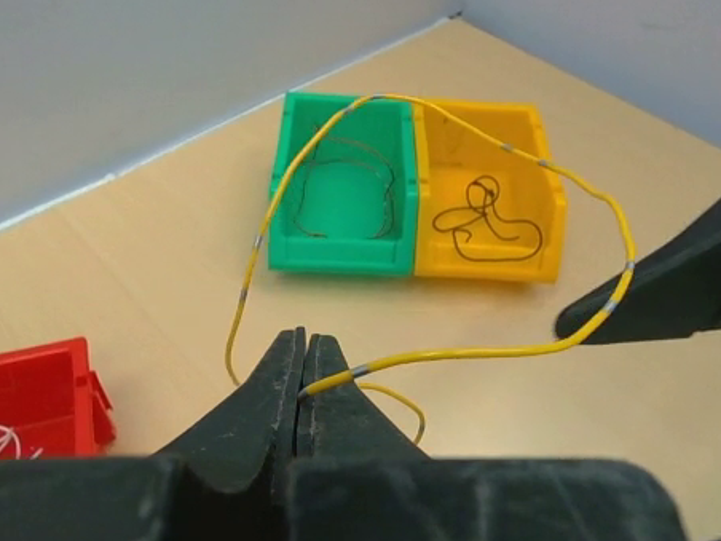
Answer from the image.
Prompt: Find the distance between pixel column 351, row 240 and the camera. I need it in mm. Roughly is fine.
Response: approximately 517 millimeters

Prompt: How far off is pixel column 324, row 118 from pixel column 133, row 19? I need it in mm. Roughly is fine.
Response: approximately 195 millimeters

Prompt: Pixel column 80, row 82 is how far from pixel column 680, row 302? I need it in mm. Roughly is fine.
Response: approximately 528 millimeters

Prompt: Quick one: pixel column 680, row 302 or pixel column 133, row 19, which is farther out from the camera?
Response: pixel column 133, row 19

